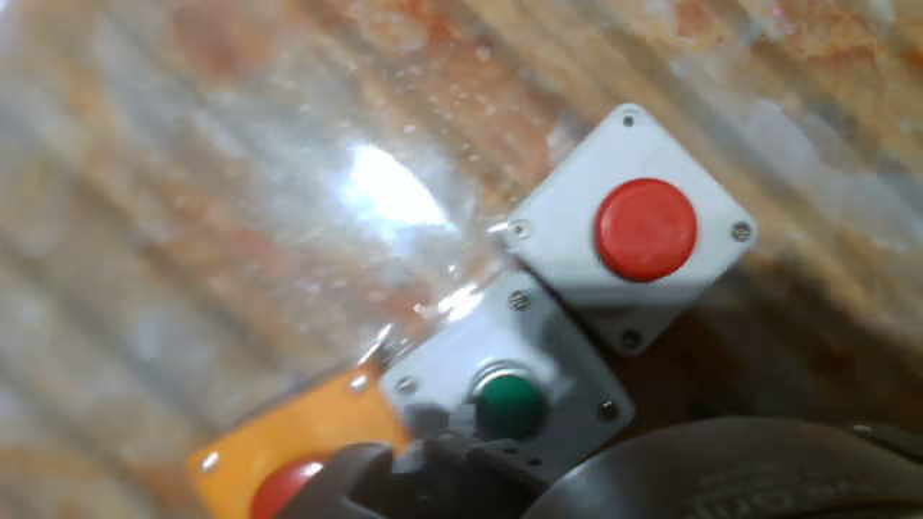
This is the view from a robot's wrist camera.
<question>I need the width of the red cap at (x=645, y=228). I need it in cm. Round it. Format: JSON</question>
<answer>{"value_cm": 3}</answer>
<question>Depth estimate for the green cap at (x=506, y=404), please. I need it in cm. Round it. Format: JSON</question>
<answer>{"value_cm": 23}</answer>
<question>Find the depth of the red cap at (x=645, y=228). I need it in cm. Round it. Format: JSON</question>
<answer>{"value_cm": 22}</answer>
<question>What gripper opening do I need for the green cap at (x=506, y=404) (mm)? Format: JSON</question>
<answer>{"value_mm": 25}</answer>
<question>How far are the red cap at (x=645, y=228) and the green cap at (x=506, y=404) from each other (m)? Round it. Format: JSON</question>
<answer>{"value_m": 0.08}</answer>
